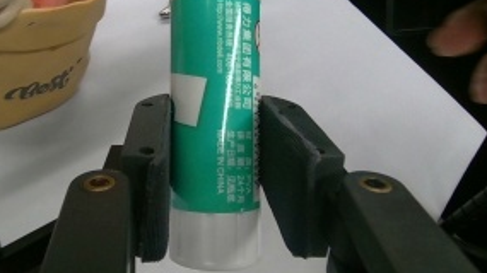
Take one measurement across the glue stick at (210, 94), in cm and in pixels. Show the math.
Real size ≈ 2.1 cm
Edges: (171, 94), (258, 94)
Apparent size = 258 - 171 = 87 px
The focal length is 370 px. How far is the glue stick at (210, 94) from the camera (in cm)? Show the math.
Distance = focal length × real size / apparent size = 370 × 2.1 / 87 = 8.9 cm
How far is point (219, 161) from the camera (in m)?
0.086
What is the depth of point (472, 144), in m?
0.378
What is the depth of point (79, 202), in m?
0.063
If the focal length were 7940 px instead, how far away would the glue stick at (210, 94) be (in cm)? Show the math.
Distance = focal length × real size / apparent size = 7940 × 2.1 / 87 = 191.7 cm
